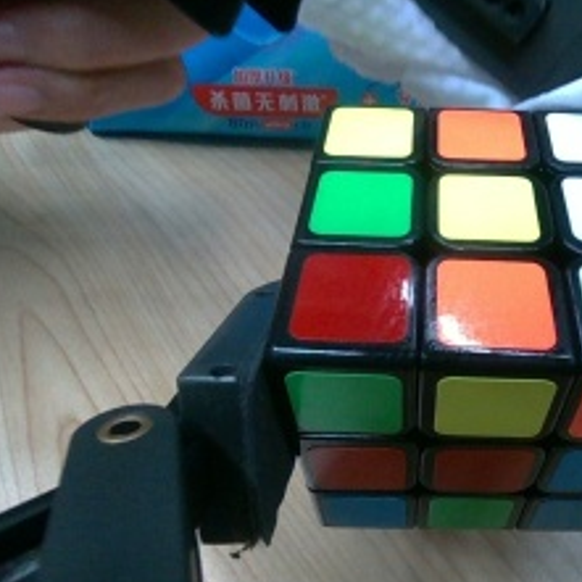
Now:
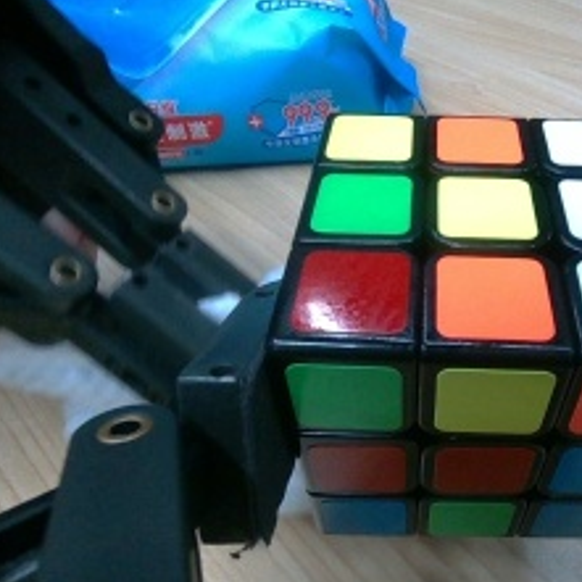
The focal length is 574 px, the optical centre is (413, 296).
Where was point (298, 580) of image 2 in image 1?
[407, 580]
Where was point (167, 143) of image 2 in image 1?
[276, 113]
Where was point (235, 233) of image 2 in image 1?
hidden
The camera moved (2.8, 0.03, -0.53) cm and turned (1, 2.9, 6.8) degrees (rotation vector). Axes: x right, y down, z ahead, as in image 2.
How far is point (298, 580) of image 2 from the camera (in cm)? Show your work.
In image 1: (407, 580)
Lens distortion: small
Corrected for the turn = (407, 580) rotated by (-1, -2.9, -6.8) degrees = (412, 593)
Disparity in x = 412 - 298 = 114 px
Pixels from centre = 412 - 413 = -1 px
Depth = (focal length * move right - pixels from centre * move ahead) / disparity = (574 * 2.8 - (-1) * (-0.53)) / 114 = (1607.2 - 0.53) / 114 = 1606.67 / 114 = 14.1 cm
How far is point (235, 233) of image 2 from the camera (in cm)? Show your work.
In image 1: hidden, so can't triangulate
Depth by eye ~ 23.5 cm
